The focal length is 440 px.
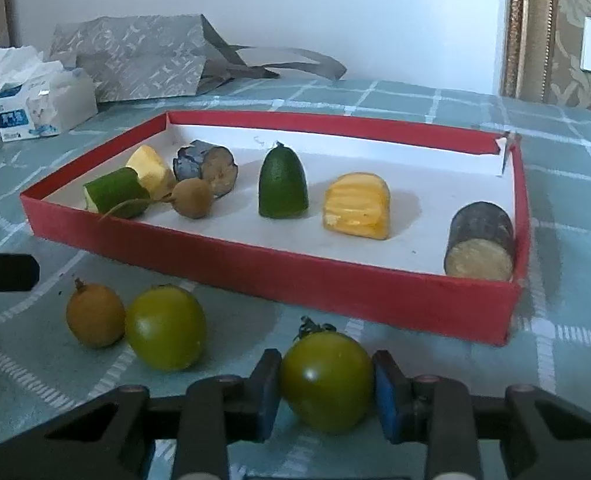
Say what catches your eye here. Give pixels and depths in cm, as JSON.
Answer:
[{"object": "tray", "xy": [282, 275], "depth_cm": 19.6}, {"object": "longan", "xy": [96, 316], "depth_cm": 18.0}, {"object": "green tomato", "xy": [327, 383], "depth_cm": 12.1}]

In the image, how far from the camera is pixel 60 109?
1.641ft

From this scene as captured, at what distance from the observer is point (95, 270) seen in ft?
0.800

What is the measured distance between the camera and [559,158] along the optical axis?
36.0 centimetres

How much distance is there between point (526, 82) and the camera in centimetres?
59.1

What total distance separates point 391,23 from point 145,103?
0.453 meters

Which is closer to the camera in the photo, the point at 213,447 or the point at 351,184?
the point at 213,447

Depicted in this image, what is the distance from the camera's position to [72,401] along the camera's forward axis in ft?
0.527

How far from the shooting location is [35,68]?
1.592 ft

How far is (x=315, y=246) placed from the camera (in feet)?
0.820

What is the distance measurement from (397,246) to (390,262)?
1.7 centimetres

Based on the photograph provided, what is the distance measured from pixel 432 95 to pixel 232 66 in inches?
11.97

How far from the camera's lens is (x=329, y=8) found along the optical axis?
732mm

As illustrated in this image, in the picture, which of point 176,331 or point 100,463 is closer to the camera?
point 100,463

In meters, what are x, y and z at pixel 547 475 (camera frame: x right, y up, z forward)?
(0.037, -0.035, 0.050)

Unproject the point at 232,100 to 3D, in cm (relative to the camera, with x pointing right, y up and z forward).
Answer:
(-8.3, 17.9, 53.9)

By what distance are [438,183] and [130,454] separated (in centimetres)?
28.4

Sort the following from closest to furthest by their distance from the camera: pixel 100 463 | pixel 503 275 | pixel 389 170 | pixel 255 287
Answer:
pixel 100 463
pixel 503 275
pixel 255 287
pixel 389 170
